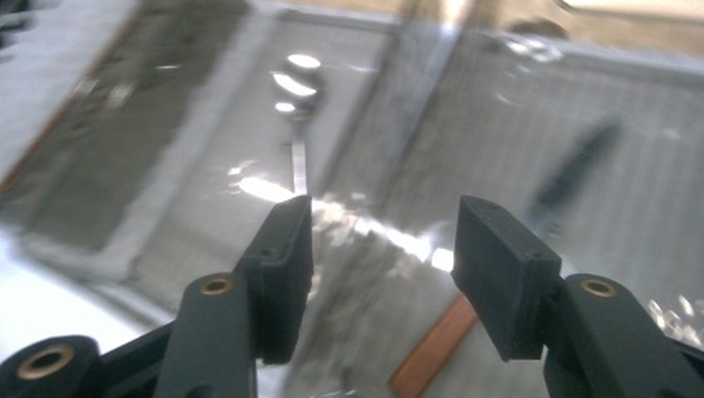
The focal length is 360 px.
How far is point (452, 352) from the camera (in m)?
0.19
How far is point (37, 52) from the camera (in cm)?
32.3
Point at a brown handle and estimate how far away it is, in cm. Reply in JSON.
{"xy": [434, 349], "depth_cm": 19.3}
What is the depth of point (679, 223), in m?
0.19
